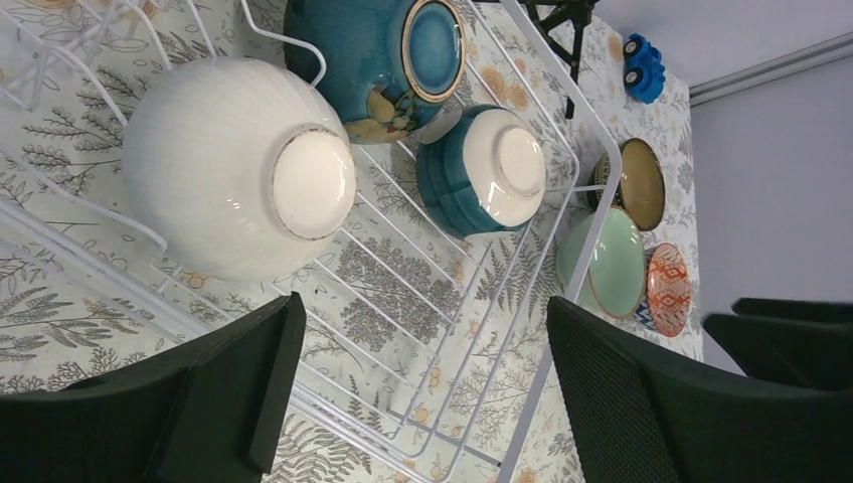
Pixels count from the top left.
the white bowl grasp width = 10 cm
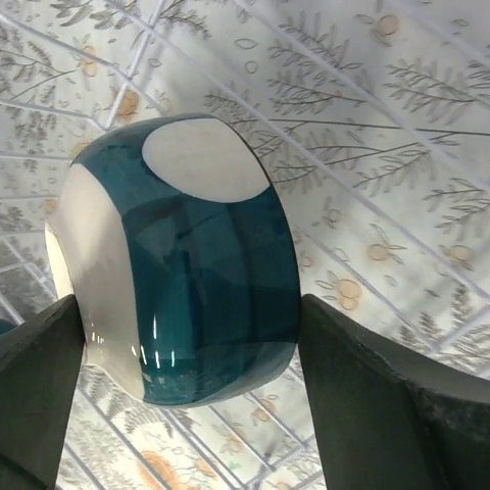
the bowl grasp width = 7 cm
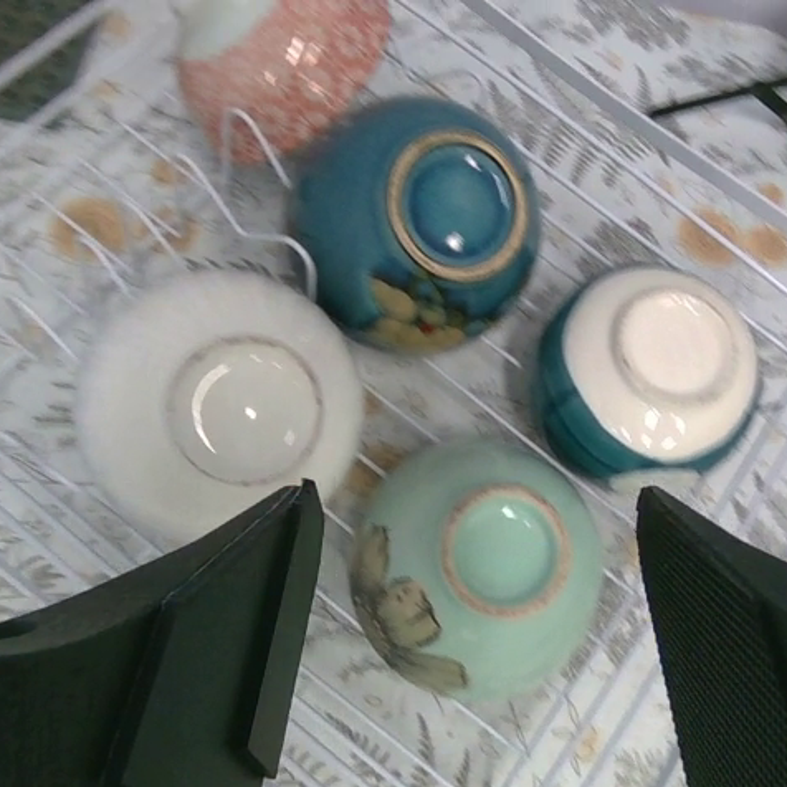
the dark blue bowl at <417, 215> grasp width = 10 cm
